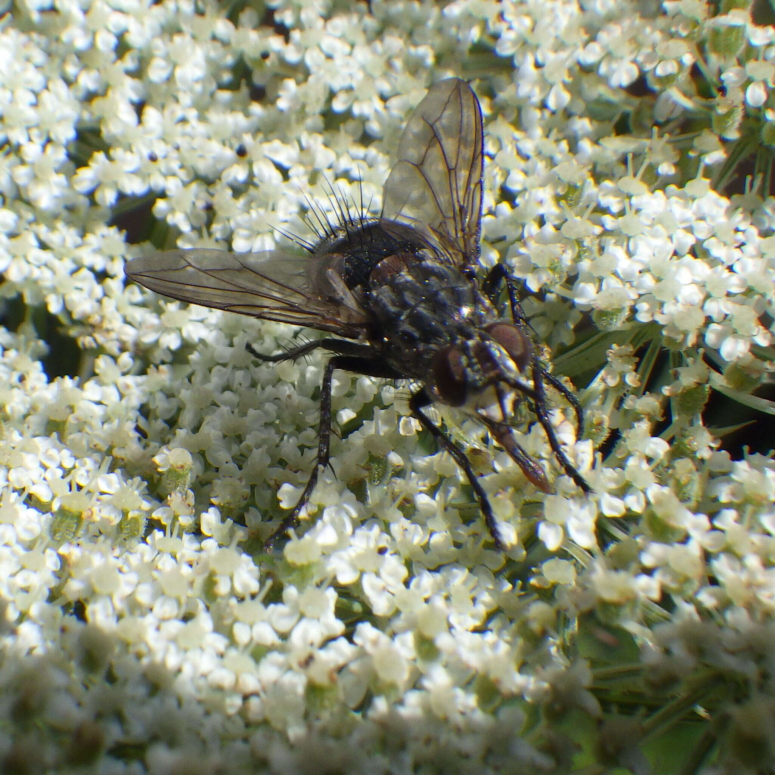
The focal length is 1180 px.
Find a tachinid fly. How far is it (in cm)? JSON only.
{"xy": [397, 295], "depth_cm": 3.6}
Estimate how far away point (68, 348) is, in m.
0.043
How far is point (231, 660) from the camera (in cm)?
3.2
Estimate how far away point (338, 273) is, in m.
0.037
